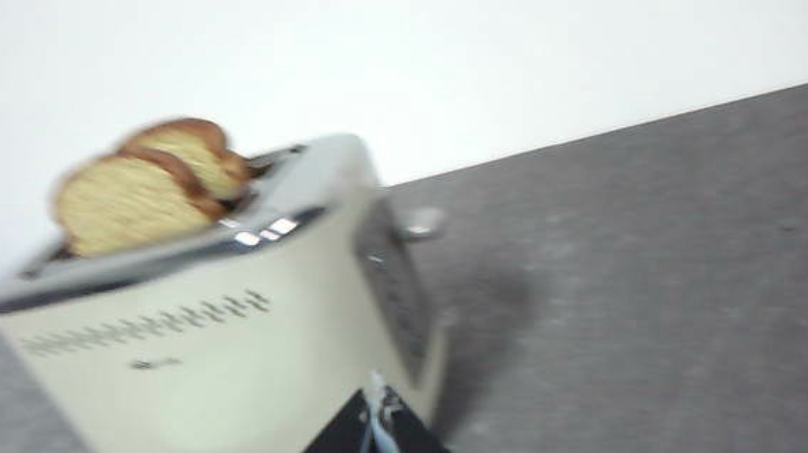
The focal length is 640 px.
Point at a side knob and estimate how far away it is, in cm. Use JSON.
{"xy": [420, 222], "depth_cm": 39.2}
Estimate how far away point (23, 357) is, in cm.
38.8
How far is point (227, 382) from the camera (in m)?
0.356
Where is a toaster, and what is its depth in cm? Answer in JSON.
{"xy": [224, 370], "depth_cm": 35.2}
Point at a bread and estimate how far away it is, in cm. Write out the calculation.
Position in the image: (124, 205)
Edges: (57, 218), (198, 180)
Size in the image = √((198 - 57)² + (218 - 180)²) = 146 px
Physical size ≈ 8.9 cm
Depth = focal length × physical size / size in the image = 640 × 8.9 / 146 = 39.0 cm
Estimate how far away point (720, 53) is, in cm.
64.7
